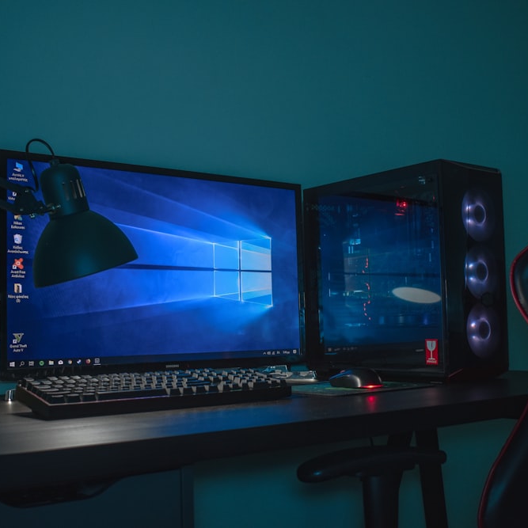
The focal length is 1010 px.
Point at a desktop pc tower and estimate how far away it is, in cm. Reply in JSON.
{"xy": [408, 274], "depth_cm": 201.5}
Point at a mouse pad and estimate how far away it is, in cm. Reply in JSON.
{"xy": [345, 391], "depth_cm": 174.7}
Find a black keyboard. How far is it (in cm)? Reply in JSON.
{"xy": [146, 392], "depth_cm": 152.3}
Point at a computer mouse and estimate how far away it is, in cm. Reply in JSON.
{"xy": [356, 378], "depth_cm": 177.6}
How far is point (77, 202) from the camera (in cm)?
160.2
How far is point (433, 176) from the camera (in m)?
1.930
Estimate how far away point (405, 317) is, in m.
2.001
